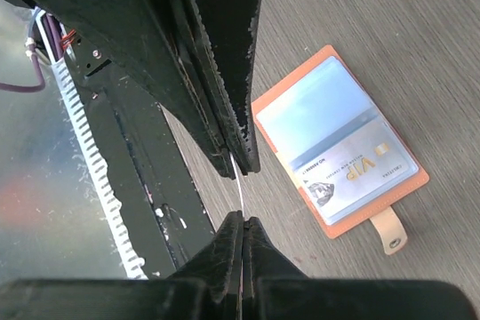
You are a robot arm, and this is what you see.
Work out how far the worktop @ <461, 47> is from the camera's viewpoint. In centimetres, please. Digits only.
30.0

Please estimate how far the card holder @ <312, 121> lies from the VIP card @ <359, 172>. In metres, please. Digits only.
0.066

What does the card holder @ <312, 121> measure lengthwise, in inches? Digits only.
7.5

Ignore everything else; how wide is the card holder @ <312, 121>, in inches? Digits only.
4.1

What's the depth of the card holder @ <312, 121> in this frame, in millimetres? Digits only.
336

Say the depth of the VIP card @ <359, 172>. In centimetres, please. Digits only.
31.8

